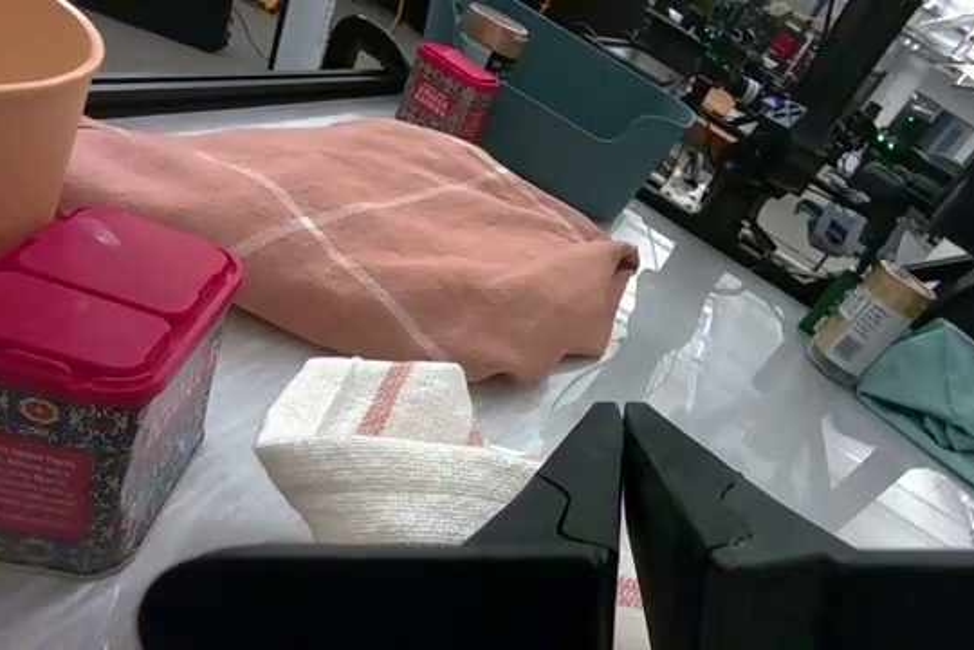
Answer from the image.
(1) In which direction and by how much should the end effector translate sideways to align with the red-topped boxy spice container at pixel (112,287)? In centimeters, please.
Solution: 12.5 centimeters to the left
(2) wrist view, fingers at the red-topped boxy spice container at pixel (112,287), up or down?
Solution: Up
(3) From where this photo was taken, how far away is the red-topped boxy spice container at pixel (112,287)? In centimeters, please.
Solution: 14.4 centimeters
